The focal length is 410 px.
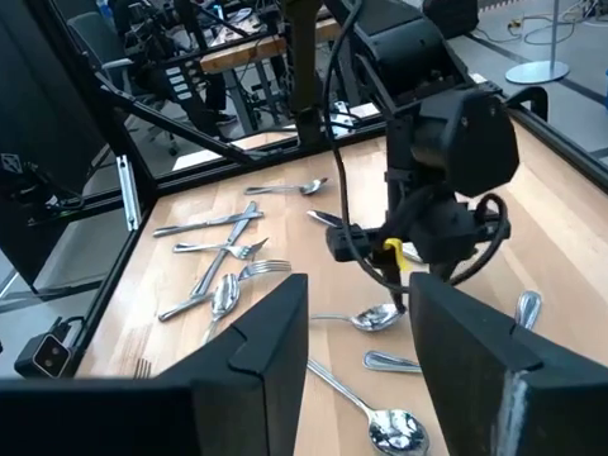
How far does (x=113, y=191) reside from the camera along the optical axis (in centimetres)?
92.6

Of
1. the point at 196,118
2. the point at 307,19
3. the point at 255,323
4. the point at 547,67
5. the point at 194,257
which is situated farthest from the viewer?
the point at 547,67

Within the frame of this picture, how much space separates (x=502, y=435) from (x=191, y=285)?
579 millimetres

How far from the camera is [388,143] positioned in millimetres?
377

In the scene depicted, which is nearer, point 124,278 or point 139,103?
point 124,278

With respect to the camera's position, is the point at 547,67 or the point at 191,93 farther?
the point at 547,67

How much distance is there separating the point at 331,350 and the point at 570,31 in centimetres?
421.1

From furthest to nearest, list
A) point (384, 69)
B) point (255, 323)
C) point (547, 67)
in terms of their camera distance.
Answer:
point (547, 67), point (384, 69), point (255, 323)

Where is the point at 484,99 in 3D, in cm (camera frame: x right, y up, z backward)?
(12.5, 8.9, -28.0)

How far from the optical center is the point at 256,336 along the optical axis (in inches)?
2.80

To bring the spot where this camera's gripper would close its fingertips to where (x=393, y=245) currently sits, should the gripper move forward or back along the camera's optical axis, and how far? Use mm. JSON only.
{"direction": "forward", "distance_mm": 279}

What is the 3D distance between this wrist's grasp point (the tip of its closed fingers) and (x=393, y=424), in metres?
0.28

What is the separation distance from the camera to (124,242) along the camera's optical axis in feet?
2.50

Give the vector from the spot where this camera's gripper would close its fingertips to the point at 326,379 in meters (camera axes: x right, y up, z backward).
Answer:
(0.008, -0.135, -0.307)

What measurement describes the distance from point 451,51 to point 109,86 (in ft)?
2.21

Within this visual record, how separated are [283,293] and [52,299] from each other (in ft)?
8.64

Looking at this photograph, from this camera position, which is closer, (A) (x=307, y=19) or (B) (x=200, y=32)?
(A) (x=307, y=19)

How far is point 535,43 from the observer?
3.39 m

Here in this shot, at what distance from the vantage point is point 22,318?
224.4 cm

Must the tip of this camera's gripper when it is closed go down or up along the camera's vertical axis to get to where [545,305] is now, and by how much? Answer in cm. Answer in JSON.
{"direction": "down", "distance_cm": 6.2}

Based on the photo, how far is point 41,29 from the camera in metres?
0.69

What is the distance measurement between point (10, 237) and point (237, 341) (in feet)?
9.33

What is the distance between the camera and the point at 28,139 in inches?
111.05

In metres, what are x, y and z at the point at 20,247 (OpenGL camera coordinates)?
(-1.639, -0.114, -2.440)

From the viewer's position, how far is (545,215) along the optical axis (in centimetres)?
51.2

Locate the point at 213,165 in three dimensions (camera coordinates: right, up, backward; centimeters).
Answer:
(-19.5, 13.5, -89.8)

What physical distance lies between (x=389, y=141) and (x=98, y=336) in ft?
1.55
